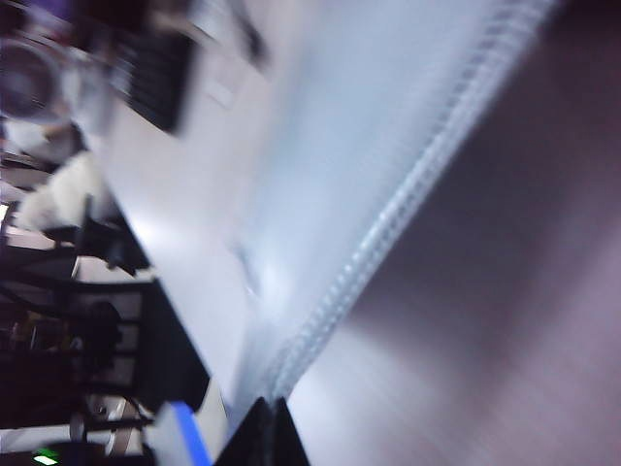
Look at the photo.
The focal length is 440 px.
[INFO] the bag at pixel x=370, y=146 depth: 29 cm
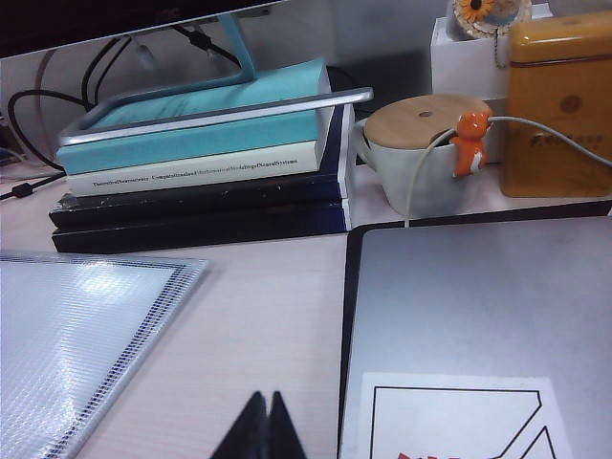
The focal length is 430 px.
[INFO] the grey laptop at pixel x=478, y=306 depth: 26 cm
